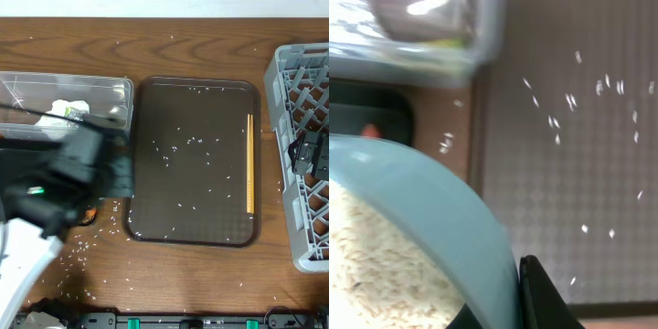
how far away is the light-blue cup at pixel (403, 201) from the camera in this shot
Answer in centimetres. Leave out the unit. 7.2
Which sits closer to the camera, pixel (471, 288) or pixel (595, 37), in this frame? pixel (471, 288)
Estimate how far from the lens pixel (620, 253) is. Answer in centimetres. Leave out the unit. 31.2
